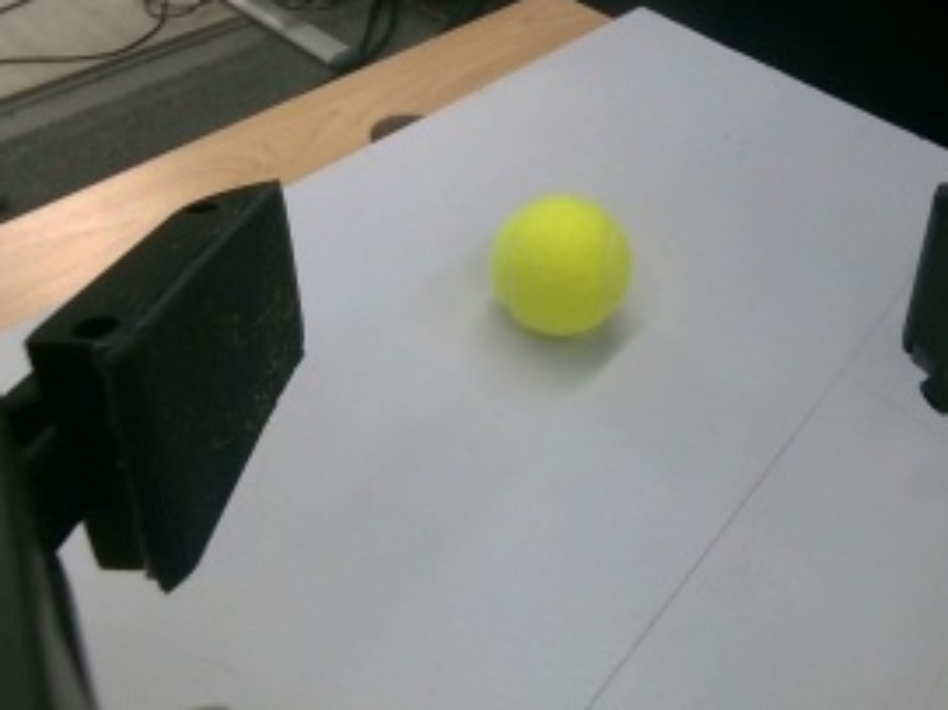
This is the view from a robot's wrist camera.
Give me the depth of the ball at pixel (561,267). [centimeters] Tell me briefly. The ball at pixel (561,267) sits 33.6 centimeters from the camera.
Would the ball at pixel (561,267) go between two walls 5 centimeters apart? no
